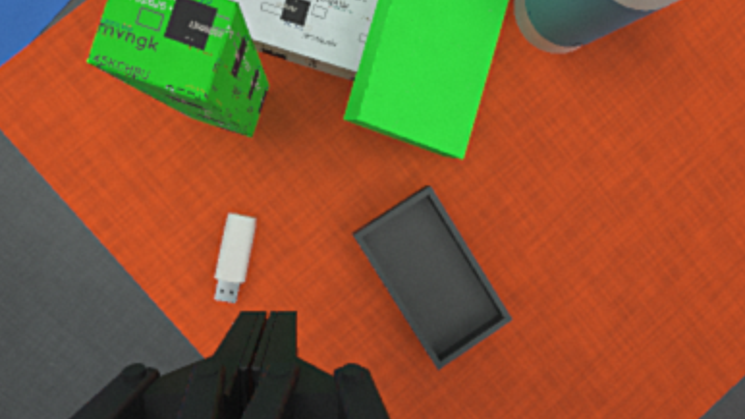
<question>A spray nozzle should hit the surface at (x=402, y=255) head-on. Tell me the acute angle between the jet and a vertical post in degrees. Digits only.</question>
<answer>0</answer>
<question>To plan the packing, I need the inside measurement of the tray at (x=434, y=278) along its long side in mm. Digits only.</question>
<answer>86</answer>
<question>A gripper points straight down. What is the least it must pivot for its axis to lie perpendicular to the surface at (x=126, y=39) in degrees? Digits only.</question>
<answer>0</answer>
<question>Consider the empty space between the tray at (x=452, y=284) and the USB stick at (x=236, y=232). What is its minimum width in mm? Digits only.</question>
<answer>55</answer>
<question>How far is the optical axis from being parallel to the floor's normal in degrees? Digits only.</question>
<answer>8</answer>
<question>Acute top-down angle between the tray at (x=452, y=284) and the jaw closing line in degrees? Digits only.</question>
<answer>58</answer>
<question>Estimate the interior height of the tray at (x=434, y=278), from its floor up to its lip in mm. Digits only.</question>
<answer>9</answer>
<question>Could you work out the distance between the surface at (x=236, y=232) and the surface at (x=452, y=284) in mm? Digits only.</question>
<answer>130</answer>
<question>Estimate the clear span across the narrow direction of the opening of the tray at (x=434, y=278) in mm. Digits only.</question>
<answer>46</answer>
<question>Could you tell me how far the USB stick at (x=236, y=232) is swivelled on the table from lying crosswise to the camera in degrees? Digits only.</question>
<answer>79</answer>
